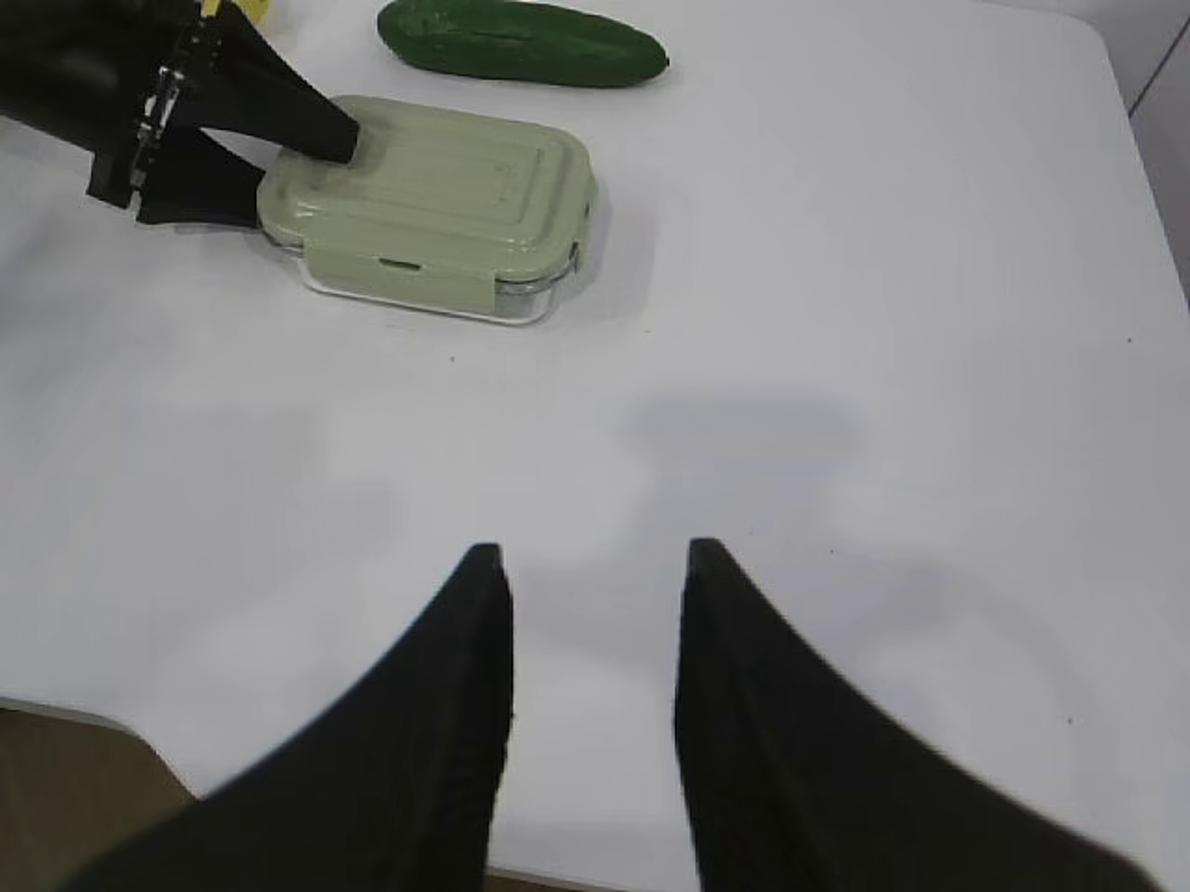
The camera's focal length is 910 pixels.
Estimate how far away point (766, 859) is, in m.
0.072
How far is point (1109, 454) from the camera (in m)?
0.426
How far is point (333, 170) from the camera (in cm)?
42.6
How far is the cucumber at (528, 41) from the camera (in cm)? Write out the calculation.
Physical span ≈ 17.3 cm
Opposite edges: (377, 28), (664, 54)
Apparent span = √((664 - 377)² + (54 - 28)²) = 288 px
Distance from the camera = focal length × physical span / apparent span = 910 × 17.3 / 288 = 54.7 cm
